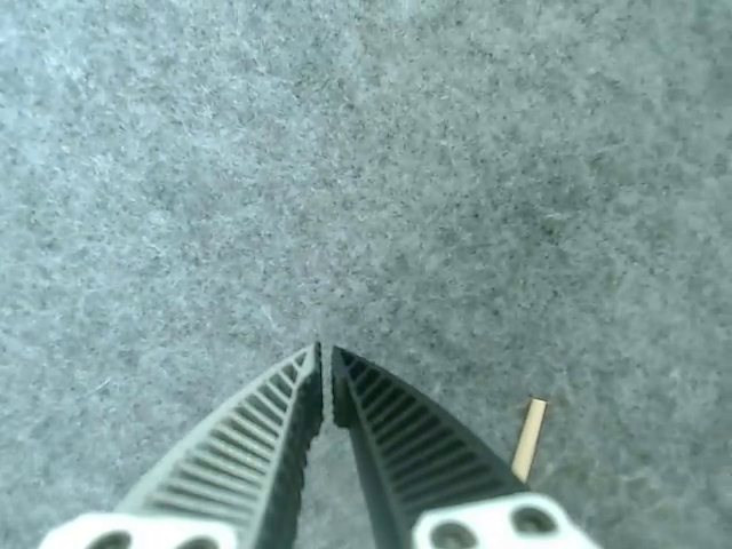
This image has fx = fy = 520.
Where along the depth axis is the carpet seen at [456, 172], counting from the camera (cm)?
16.6 cm from the camera.

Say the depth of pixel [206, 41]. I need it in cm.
It's roughly 15.1 cm from the lens.

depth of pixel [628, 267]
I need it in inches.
I'd estimate 7.1 in.

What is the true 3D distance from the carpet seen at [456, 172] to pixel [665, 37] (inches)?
Roughly 3.5 in in a straight line.

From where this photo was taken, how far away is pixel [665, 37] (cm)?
Maybe 17.9 cm.

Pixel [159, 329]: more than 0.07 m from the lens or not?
Yes.

